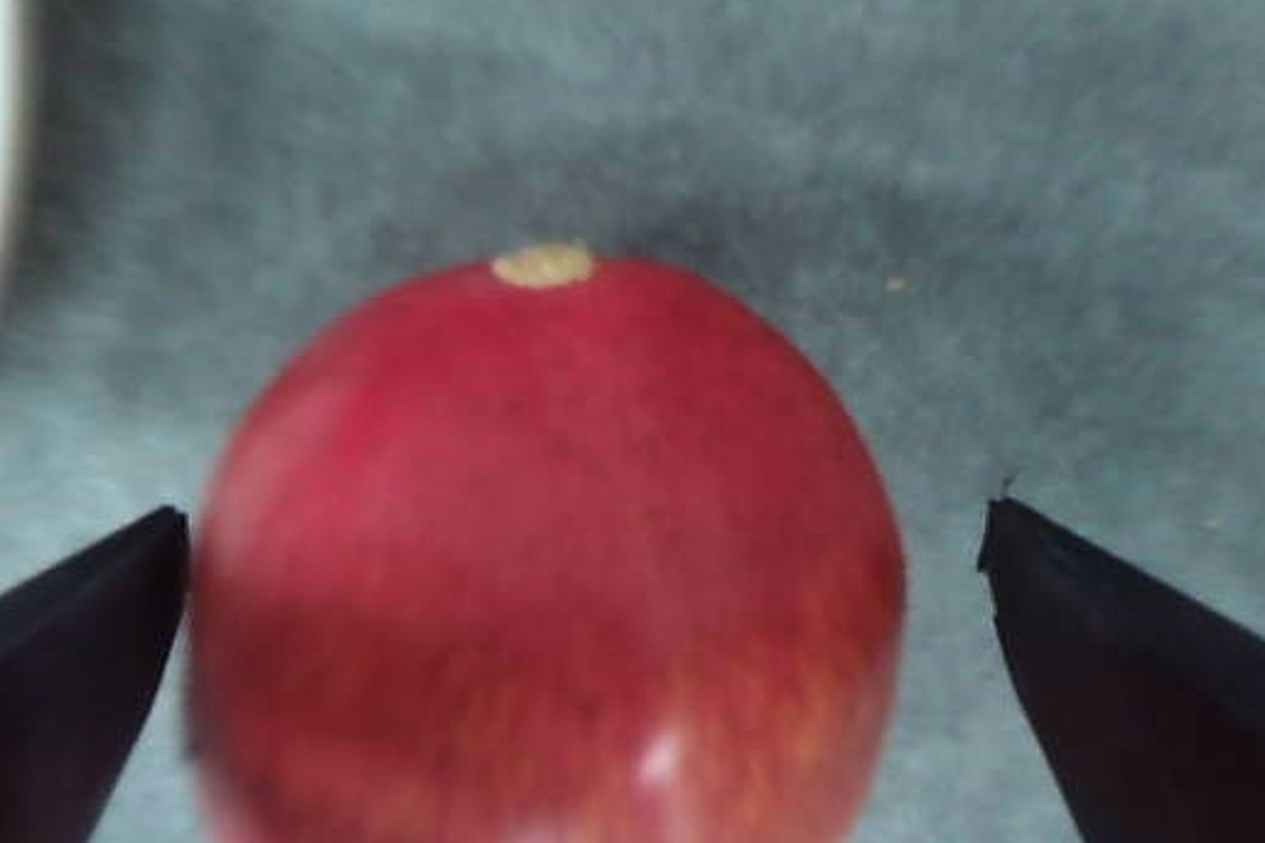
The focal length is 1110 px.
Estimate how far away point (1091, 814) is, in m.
0.093
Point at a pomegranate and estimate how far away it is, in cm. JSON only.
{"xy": [546, 564], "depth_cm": 9.3}
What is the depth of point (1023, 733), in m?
0.103
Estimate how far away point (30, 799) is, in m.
0.083
